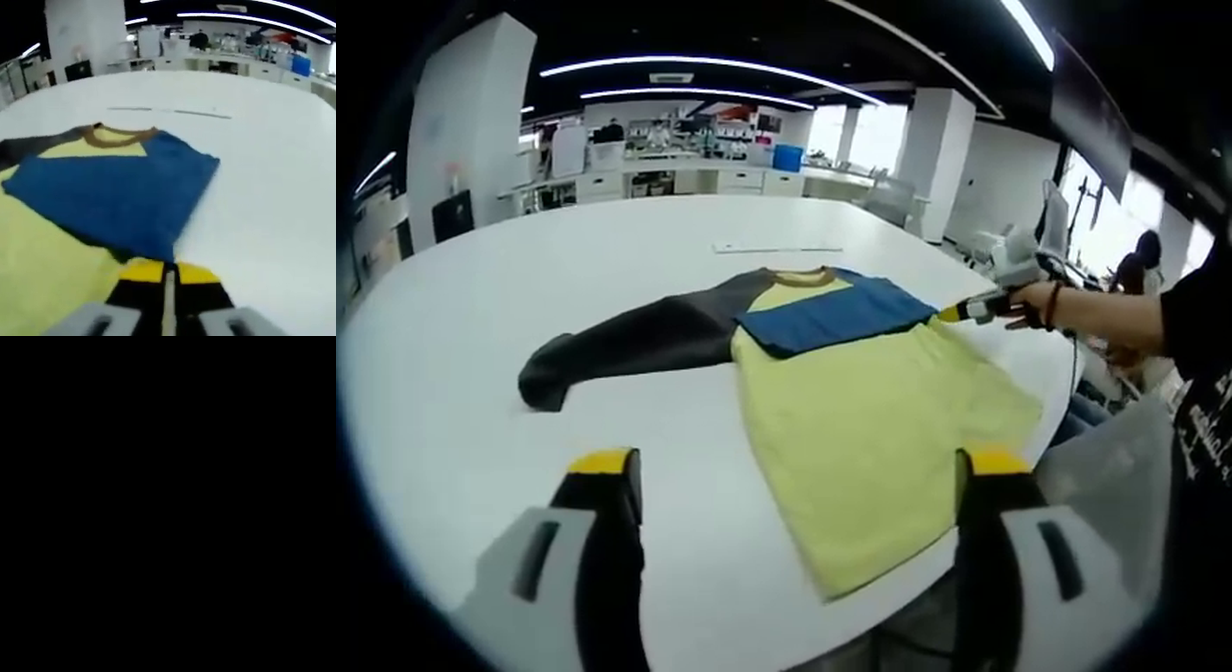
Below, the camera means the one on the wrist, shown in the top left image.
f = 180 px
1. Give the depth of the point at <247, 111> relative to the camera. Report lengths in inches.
14.1 inches.
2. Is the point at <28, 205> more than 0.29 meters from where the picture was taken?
No.
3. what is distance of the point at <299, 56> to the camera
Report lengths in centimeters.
144.4 centimeters.
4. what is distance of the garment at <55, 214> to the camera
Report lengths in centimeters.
16.1 centimeters.
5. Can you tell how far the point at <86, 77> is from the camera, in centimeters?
213.8 centimeters.
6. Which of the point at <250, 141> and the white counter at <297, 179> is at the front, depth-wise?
The white counter at <297, 179>.
